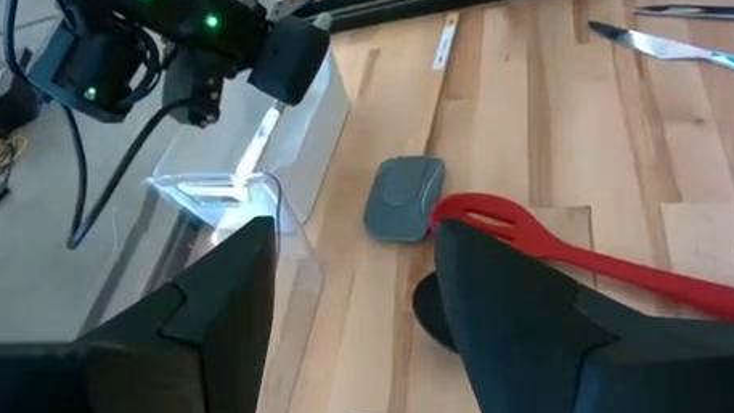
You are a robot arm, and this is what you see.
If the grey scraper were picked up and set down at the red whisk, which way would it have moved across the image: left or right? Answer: right
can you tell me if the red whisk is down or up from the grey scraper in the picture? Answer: down
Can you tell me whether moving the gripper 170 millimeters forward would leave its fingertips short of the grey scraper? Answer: Yes
